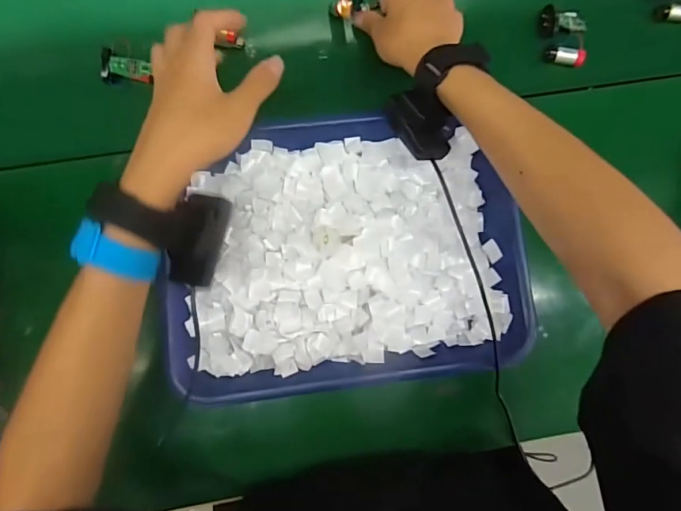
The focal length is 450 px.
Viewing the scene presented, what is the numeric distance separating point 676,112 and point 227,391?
0.549 m

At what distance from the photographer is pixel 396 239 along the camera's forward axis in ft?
1.408

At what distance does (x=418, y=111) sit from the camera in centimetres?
36.7

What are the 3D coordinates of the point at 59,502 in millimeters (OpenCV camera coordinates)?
(-176, 154, 281)

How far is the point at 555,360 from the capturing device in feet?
1.495

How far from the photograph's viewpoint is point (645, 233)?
0.266 m

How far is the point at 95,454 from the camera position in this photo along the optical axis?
0.301 m

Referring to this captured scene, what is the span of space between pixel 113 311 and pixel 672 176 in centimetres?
56.4

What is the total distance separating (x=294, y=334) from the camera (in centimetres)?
41.9

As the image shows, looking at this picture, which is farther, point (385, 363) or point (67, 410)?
point (385, 363)

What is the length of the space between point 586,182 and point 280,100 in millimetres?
289

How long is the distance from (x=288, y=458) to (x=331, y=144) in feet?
1.011

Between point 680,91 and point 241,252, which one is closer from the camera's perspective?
point 241,252

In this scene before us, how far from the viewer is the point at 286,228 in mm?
429

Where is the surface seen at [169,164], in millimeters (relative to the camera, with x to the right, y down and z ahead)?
(-107, -57, 281)

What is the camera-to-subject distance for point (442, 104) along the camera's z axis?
363 millimetres

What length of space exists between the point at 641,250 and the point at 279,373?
0.293 metres

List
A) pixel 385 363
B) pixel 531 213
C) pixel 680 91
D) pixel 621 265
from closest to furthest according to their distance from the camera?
pixel 621 265 → pixel 531 213 → pixel 385 363 → pixel 680 91

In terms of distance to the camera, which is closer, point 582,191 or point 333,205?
point 582,191

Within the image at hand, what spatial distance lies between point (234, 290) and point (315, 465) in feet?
0.621

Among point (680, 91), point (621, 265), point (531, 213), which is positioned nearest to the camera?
point (621, 265)

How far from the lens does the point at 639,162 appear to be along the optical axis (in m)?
0.525

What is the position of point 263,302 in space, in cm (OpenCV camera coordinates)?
(-7.2, 4.4, 41.7)
